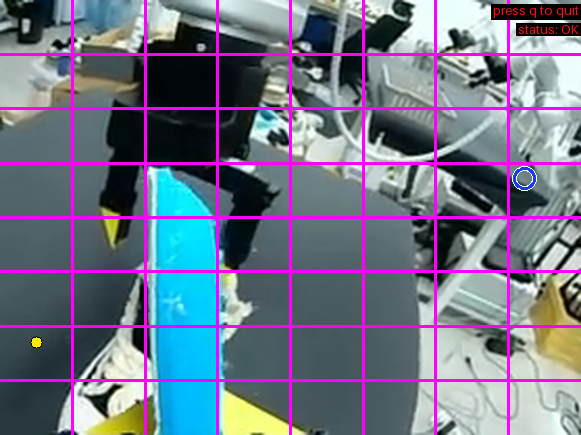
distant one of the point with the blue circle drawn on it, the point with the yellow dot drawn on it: point with the blue circle drawn on it
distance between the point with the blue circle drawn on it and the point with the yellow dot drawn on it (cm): 152.9
